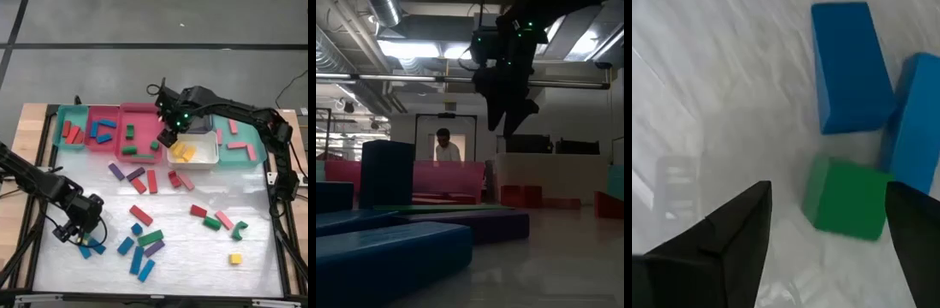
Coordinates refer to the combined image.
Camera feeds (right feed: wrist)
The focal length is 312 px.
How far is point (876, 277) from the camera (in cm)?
16.4
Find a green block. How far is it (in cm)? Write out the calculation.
Pixel: (846, 198)
Edge pixels: (838, 233), (854, 162)
Size in pixels = √((854 - 838)² + (233 - 162)²) = 73 px
Physical size ≈ 3.0 cm
Distance from the camera = focal length × physical size / size in pixels = 312 × 3.0 / 73 = 12.8 cm
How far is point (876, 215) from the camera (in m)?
0.13
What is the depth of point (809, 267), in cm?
15.9
